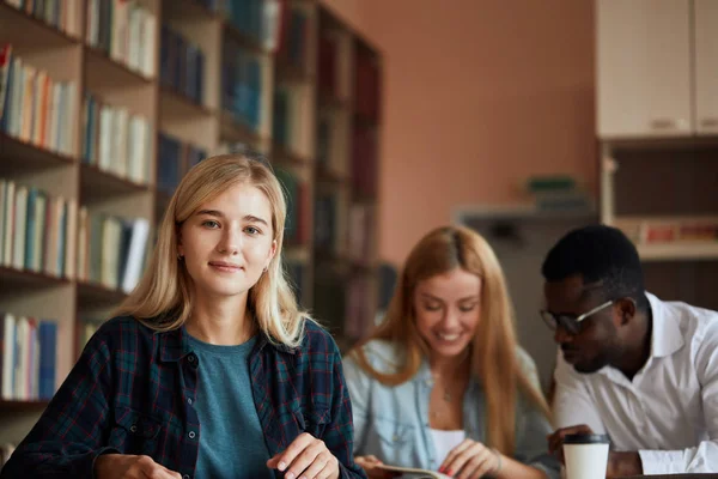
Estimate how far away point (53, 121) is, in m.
3.443
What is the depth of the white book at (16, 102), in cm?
325.8
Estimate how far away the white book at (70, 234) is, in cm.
351.8
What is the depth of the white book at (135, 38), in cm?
391.4
